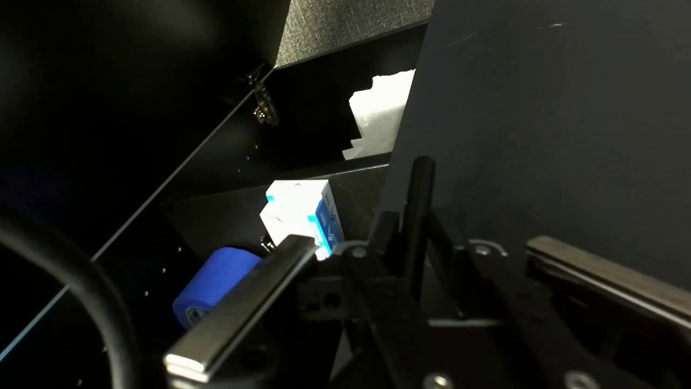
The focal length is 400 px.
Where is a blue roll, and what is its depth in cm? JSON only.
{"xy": [231, 262], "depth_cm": 44.4}
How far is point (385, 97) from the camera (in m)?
0.71
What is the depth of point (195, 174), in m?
0.52
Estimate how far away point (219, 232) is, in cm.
44.9
